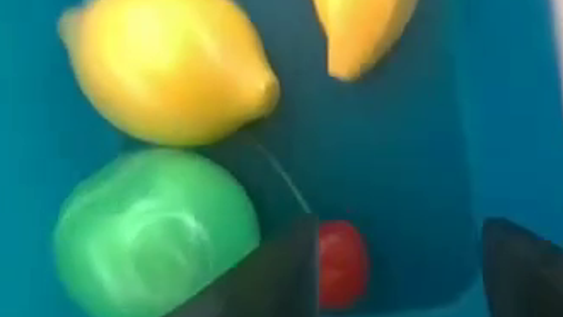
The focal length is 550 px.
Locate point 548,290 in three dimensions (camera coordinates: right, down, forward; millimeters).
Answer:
(37, 19, 73)

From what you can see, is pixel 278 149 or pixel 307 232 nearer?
pixel 307 232

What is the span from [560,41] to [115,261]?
0.13 m

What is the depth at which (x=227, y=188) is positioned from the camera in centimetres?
13.9

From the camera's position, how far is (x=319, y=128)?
0.17m

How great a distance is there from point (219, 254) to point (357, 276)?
0.142ft

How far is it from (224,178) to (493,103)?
3.08 inches

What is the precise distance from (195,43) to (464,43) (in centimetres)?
7.6

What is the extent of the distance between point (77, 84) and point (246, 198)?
0.06 m

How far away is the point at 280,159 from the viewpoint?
0.550 feet

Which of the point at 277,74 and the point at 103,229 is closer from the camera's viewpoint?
the point at 103,229

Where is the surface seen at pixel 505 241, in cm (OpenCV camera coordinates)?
(3.8, 1.4, 9.0)

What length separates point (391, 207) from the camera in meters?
0.16

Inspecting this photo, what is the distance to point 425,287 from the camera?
16.1cm

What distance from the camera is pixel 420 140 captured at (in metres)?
0.16

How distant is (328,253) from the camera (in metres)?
0.15

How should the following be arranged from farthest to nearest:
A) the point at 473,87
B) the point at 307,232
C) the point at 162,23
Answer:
the point at 473,87, the point at 162,23, the point at 307,232

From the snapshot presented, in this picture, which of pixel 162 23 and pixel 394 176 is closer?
pixel 162 23

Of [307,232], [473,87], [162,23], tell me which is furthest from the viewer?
[473,87]

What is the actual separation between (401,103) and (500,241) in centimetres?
7.5

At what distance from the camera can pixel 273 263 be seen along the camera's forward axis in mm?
84

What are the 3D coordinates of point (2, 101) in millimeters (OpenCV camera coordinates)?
(-65, -14, 138)

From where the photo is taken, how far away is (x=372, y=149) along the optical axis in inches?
6.37
